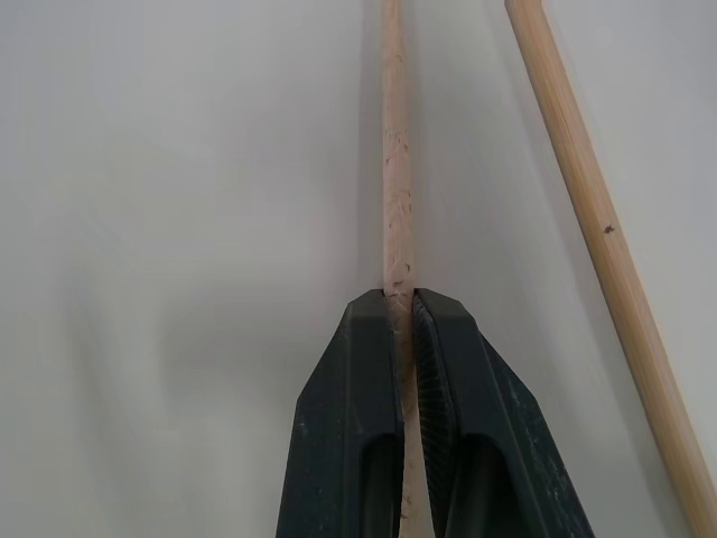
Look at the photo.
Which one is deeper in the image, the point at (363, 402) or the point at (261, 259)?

point at (261, 259)

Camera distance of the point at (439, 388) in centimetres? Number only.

6.8

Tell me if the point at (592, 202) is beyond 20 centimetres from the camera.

no

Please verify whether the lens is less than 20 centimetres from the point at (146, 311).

yes

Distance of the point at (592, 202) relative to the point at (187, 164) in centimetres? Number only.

9.9

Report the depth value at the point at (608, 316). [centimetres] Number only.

10.2

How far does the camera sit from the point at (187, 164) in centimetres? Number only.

11.2

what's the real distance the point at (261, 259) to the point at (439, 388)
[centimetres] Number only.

5.6

